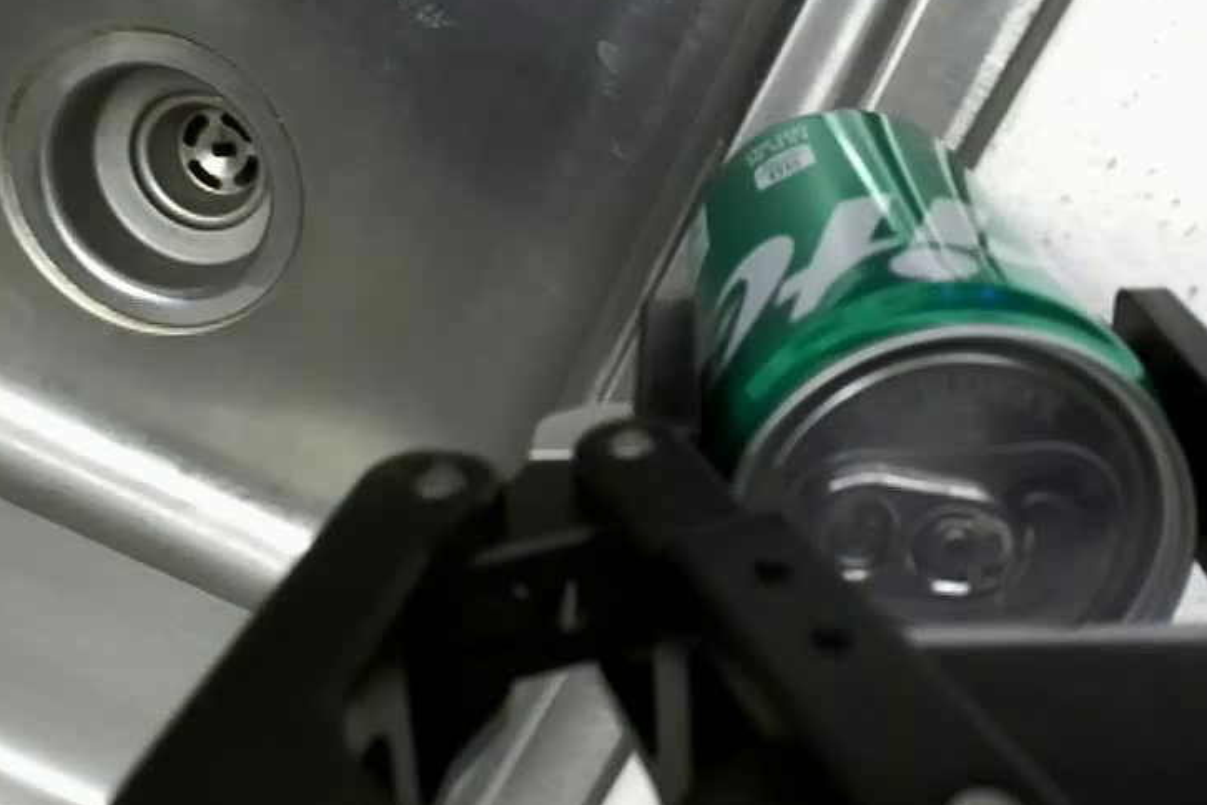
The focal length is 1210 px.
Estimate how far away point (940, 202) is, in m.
0.165
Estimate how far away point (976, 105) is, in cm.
26.6
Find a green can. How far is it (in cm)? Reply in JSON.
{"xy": [930, 406], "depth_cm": 13.8}
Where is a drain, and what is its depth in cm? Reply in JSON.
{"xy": [147, 145], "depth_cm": 47.9}
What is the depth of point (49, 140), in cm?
45.2
